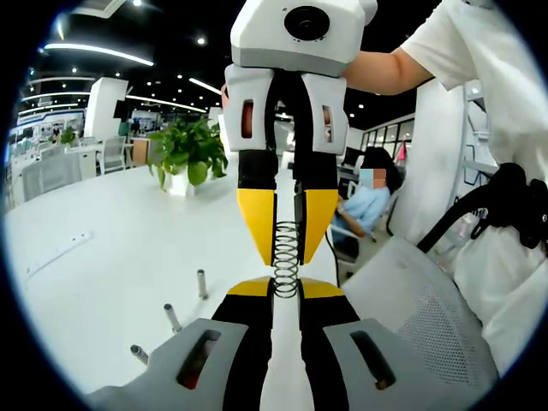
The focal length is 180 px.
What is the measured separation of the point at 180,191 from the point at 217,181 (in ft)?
0.942

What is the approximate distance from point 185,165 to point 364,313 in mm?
651

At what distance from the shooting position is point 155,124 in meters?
4.905

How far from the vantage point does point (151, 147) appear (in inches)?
136.87

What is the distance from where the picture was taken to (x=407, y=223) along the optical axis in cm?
232.1

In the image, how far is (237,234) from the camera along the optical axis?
0.464 meters

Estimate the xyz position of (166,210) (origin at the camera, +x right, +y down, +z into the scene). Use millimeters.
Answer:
(-361, 29, 489)

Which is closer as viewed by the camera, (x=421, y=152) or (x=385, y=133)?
(x=421, y=152)

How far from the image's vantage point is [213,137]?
575 mm

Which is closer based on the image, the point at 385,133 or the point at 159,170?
the point at 159,170

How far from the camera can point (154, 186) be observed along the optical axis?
0.659 metres

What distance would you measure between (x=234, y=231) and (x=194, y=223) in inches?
4.55

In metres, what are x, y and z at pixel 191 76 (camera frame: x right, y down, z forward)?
(-2.589, -3.573, 3.840)

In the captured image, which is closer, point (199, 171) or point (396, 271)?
point (396, 271)

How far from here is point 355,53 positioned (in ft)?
0.251

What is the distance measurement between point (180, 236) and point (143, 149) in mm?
4657

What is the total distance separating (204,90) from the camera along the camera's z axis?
15.766ft
